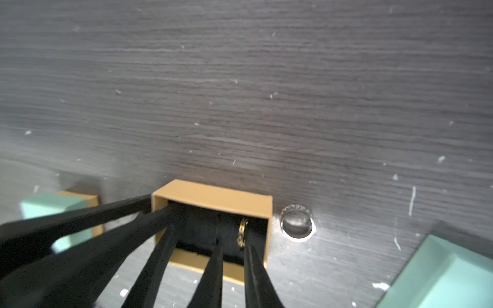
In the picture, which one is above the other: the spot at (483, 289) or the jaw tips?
The jaw tips
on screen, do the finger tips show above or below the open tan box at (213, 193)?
Below
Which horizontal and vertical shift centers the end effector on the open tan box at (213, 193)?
Left: 0.018 m / up: 0.014 m
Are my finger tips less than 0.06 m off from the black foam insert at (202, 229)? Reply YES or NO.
YES
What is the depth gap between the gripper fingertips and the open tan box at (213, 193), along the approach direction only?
0.031 m
